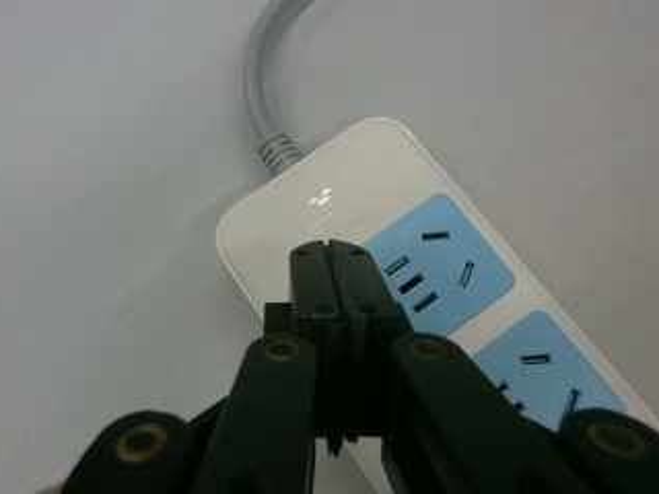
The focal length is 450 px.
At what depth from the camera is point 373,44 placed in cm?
18.4

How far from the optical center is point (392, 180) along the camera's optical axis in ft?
0.451

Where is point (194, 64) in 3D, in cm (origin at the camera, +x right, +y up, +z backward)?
(-5.6, 7.6, -18.1)

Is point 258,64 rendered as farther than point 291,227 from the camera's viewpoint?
Yes

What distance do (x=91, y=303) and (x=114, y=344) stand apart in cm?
1.8

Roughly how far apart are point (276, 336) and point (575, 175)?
0.471 feet

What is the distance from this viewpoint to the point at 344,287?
88mm

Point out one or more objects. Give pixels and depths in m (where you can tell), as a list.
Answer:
- strip (369, 163): 0.139 m
- cable (260, 71)

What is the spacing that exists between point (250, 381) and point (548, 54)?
7.16 inches

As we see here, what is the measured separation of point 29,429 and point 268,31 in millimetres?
173

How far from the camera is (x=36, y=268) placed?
160 mm

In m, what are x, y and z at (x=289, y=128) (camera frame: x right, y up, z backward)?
(-0.016, 0.046, -0.174)

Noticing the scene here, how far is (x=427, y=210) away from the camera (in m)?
0.135

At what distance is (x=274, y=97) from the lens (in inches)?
7.00

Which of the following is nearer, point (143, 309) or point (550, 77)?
point (143, 309)

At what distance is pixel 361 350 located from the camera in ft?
0.257

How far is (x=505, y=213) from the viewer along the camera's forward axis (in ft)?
0.548

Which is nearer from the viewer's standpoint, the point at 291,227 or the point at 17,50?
the point at 291,227
